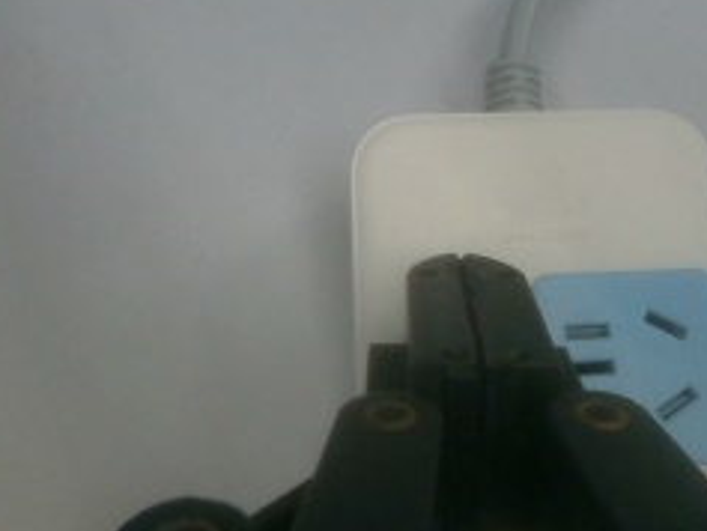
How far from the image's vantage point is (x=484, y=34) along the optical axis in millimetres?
160

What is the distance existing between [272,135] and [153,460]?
76 millimetres

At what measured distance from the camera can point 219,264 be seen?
5.75 inches

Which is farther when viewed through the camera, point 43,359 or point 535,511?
point 43,359

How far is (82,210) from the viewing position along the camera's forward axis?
0.491 ft

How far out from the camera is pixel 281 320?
143mm

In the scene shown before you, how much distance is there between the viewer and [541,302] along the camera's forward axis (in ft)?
0.372

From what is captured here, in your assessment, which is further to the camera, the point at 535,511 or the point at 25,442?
the point at 25,442

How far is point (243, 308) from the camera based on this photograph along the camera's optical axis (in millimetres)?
144

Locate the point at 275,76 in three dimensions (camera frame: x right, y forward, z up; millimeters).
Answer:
(-18, 157, 45)

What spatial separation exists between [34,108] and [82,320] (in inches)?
2.06

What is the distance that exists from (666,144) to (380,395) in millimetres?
84

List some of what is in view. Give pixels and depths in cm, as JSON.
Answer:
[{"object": "power strip", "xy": [547, 195], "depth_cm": 11.9}]

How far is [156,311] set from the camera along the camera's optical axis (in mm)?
144

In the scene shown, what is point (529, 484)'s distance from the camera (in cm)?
7.7

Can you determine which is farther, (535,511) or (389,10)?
(389,10)

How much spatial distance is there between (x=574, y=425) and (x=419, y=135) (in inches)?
2.76

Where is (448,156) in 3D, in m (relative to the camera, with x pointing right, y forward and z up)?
(0.018, 0.122, 0.021)
